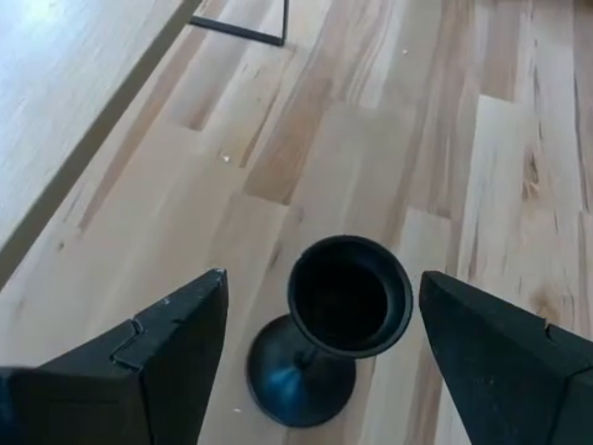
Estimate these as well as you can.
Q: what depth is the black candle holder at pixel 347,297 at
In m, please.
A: 0.121 meters
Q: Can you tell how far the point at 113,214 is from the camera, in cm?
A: 29.6 centimeters
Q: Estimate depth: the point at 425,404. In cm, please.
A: 25.0 centimeters
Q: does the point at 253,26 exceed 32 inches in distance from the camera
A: no
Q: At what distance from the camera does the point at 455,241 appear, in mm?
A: 305 millimeters
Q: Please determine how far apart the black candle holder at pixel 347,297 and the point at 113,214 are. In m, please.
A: 0.234 meters
